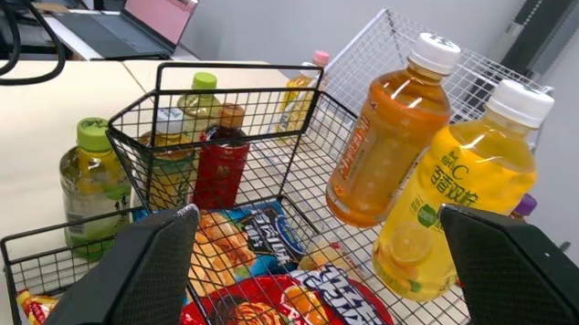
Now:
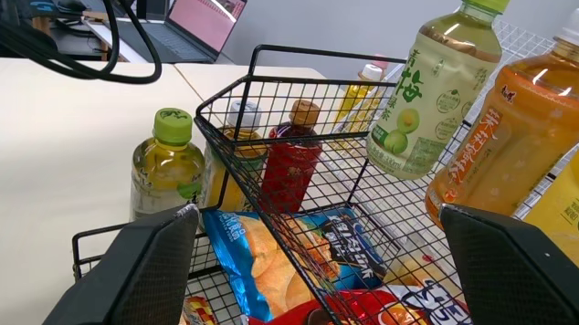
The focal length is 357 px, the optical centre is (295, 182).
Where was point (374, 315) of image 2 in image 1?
[275, 297]
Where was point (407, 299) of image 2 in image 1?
[307, 282]
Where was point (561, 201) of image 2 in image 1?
[410, 195]
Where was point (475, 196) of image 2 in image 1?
[356, 189]
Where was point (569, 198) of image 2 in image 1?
[414, 194]
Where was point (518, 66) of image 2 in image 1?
[381, 80]
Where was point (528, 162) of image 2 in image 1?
[391, 163]
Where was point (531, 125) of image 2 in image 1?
[389, 131]
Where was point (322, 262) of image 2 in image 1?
[239, 252]
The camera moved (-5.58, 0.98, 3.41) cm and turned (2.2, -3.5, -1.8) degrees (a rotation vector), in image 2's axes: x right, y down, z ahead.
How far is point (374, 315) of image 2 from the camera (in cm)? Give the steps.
In image 1: (275, 297)
Lens distortion: small
Corrected for the turn = (275, 297) rotated by (-2.2, 3.5, 1.8) degrees = (293, 312)
Disparity in x = 293 - 374 = -81 px
Pixels from centre = 293 - 295 = -2 px
Depth = (focal length * move right - pixels from centre * move ahead) / disparity = (357 * (-5.58) - (-2) * 3.41) / (-81) = (-1992.06 - (-6.82)) / (-81) = -1985.24 / (-81) = 24.5 cm
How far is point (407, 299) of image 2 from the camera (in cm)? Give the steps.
In image 1: (307, 282)
Lens distortion: small
Corrected for the turn = (307, 282) rotated by (-2.2, 3.5, 1.8) degrees = (326, 298)
Disparity in x = 326 - 407 = -81 px
Pixels from centre = 326 - 295 = 31 px
Depth = (focal length * move right - pixels from centre * move ahead) / disparity = (357 * (-5.58) - 31 * 3.41) / (-81) = (-1992.06 - 105.71) / (-81) = -2097.77 / (-81) = 25.9 cm
